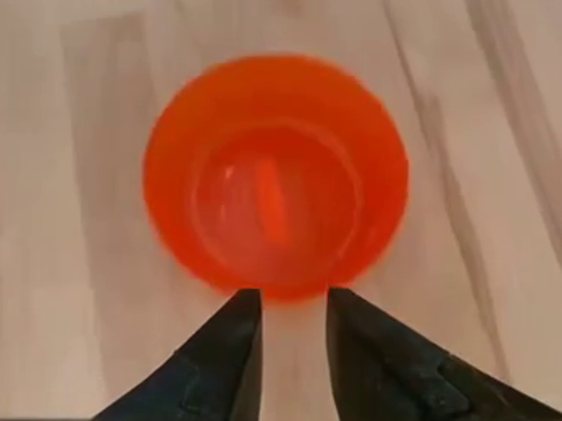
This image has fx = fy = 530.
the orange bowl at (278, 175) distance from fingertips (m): 0.179
